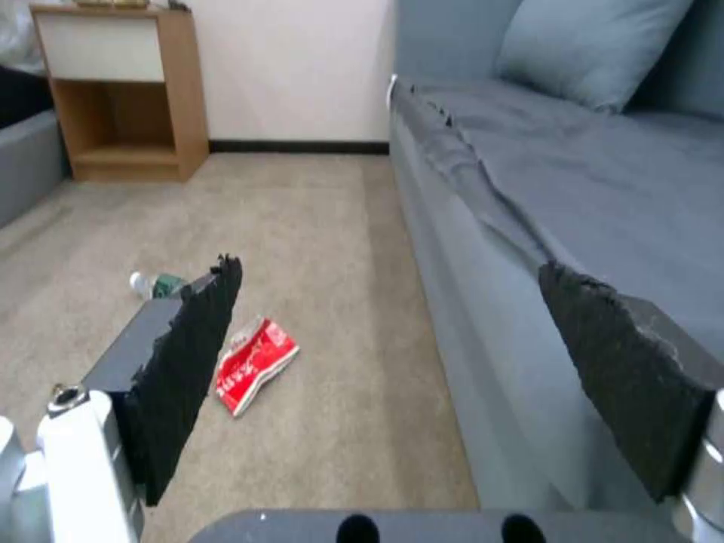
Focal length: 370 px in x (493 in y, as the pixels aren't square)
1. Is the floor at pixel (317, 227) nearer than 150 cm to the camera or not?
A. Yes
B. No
A.
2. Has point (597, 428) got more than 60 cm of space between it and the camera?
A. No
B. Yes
A.
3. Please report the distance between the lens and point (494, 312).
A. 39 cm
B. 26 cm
A.
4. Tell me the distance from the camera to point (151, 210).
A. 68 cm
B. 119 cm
B.
